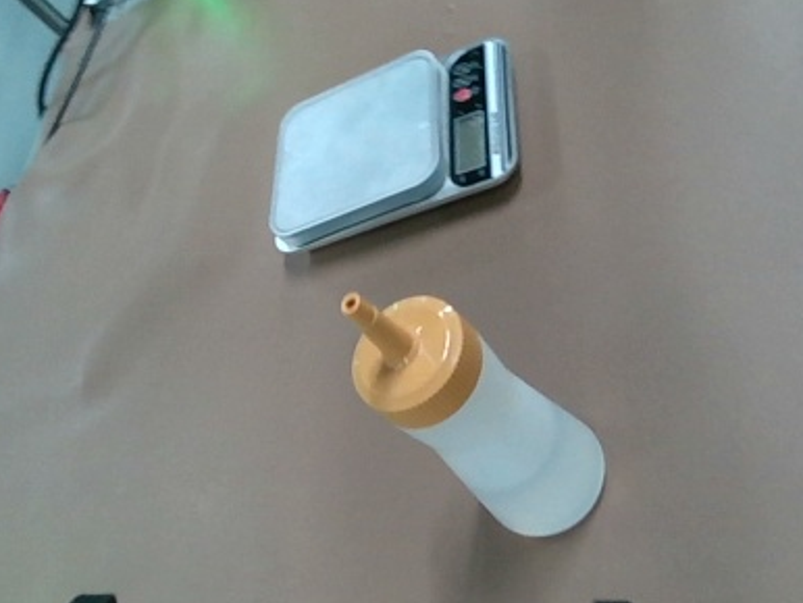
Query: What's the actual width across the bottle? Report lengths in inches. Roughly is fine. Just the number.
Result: 2
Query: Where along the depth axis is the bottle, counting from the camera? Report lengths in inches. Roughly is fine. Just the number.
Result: 13
